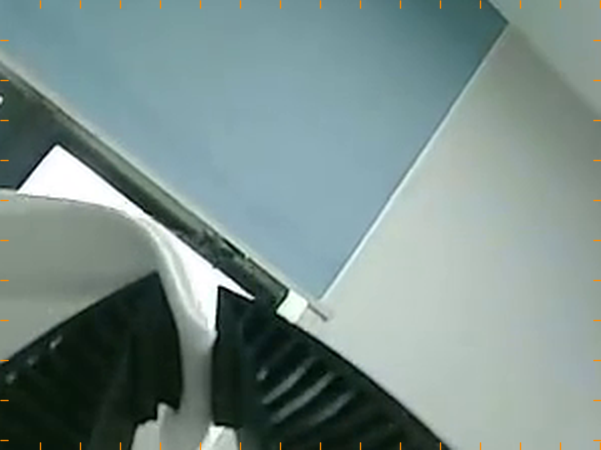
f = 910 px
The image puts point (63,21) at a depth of two hundred twenty-six centimetres.
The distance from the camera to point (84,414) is ten centimetres.
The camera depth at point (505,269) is three hundred four centimetres.
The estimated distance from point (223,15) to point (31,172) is sixty-nine centimetres.
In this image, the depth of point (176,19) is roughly two hundred thirty-seven centimetres.
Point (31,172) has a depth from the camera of two hundred forty-eight centimetres.
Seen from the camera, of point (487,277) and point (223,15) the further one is point (487,277).
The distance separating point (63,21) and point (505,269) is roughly one hundred sixty-three centimetres.
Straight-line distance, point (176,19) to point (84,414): two hundred thirty-seven centimetres.
